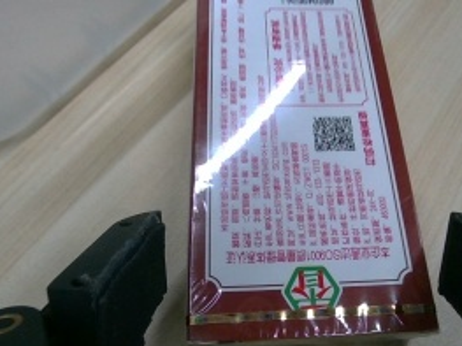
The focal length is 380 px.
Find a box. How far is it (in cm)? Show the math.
Pixel: (310, 274)
Edges: (194, 173), (406, 173)
Apparent size = 406 − 194 = 212 px
Actual size ≈ 5.7 cm
Distance = focal length × actual size / apparent size = 380 × 5.7 / 212 = 10.2 cm
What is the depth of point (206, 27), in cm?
12.0
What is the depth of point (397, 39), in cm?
15.6
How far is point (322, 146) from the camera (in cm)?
10.6
